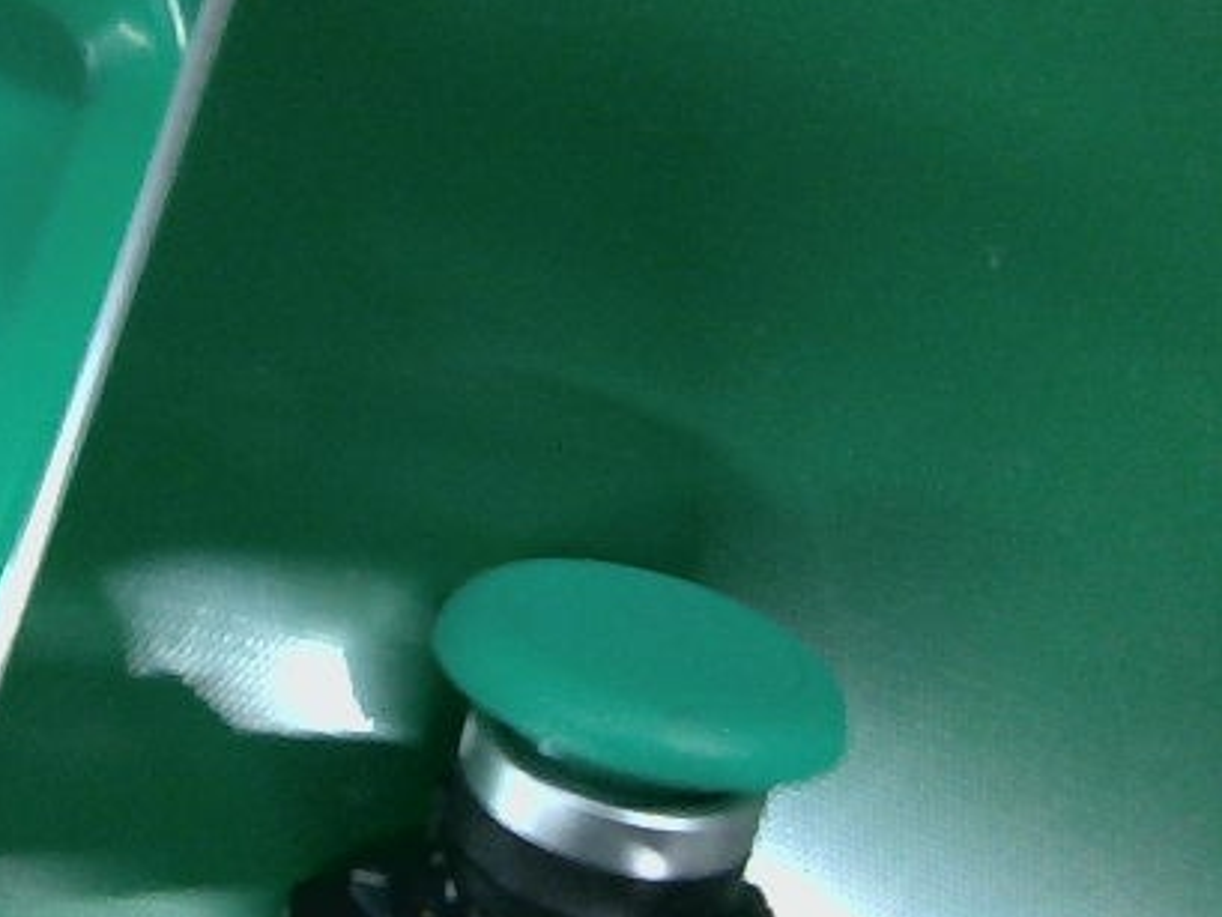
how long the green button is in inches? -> about 1.6 inches
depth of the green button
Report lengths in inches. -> about 5.2 inches
